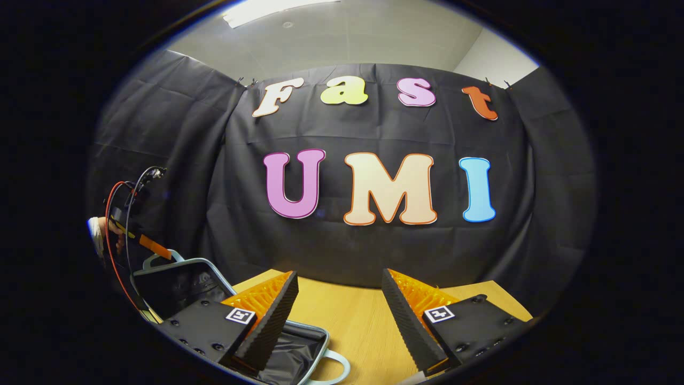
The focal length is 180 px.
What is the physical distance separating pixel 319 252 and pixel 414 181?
1.673 ft

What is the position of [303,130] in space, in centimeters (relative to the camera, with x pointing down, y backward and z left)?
(-35.0, -71.9, 18.2)

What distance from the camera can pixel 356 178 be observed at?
2.166 feet

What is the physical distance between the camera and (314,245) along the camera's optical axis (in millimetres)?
683

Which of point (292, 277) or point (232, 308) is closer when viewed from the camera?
point (232, 308)

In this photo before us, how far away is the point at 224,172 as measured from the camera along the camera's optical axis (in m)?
0.771

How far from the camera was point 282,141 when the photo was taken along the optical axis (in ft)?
2.394

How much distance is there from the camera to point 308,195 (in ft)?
2.229

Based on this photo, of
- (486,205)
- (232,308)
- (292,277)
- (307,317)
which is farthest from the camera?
(486,205)

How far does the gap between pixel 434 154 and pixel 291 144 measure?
0.628 meters

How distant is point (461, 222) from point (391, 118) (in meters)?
0.588

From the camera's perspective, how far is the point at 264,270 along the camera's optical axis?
0.748m

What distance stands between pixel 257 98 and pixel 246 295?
1.185m

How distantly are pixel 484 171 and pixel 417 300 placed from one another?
764mm

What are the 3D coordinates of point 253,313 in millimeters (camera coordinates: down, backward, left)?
(76, -66, 52)

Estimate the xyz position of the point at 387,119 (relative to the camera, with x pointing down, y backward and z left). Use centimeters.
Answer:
(-39.7, -67.6, -19.9)

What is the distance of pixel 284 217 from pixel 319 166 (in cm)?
29.1

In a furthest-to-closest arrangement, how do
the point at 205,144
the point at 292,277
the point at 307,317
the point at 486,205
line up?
the point at 205,144
the point at 486,205
the point at 307,317
the point at 292,277

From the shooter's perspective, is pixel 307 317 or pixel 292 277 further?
pixel 307 317

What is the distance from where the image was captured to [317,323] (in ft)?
1.325

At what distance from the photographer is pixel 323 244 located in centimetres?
67.6

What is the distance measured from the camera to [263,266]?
749 millimetres

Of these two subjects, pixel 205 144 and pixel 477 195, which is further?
pixel 205 144
